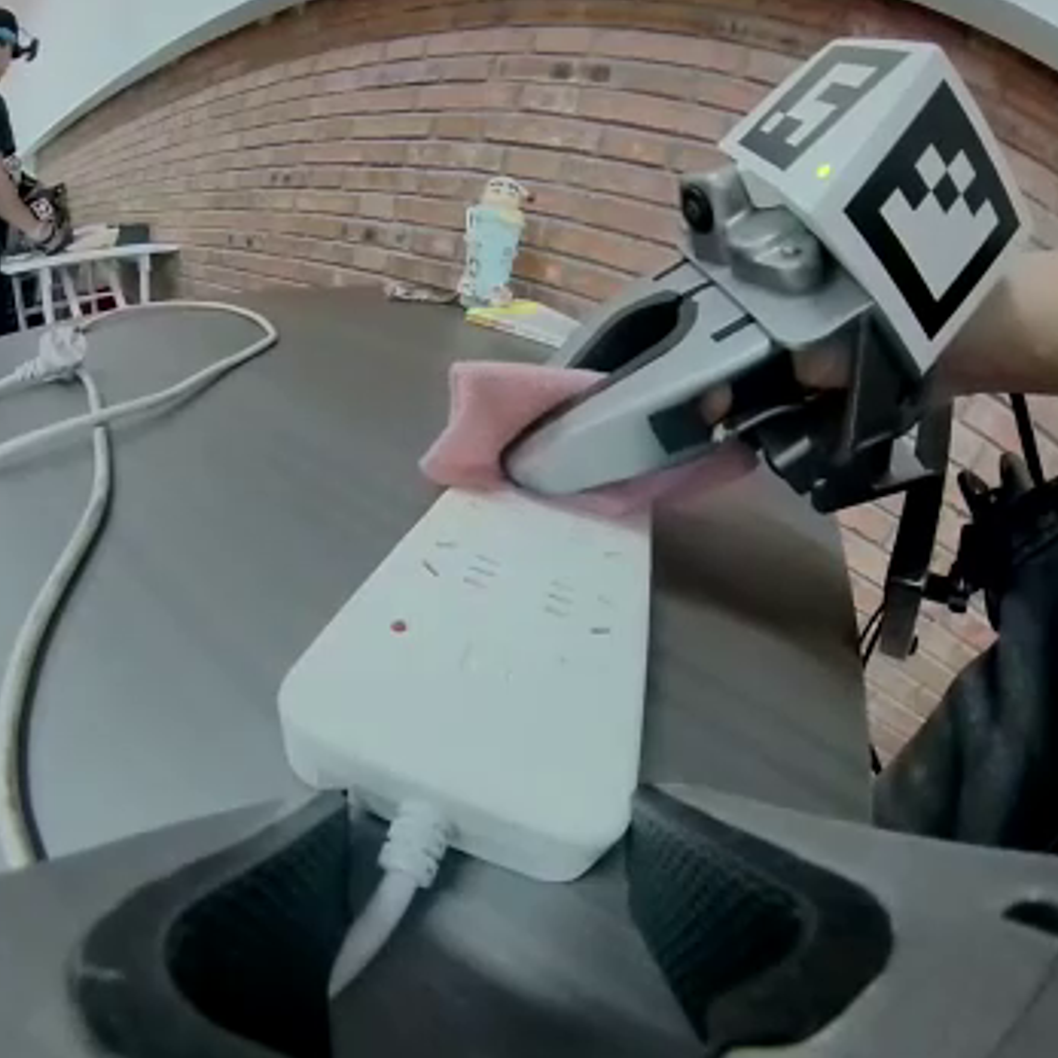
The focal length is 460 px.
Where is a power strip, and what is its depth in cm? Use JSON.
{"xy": [483, 663], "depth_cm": 11.4}
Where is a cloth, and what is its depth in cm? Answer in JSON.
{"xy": [483, 416], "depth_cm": 16.2}
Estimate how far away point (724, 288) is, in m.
0.133
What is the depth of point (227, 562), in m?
0.164
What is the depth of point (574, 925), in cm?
9.5
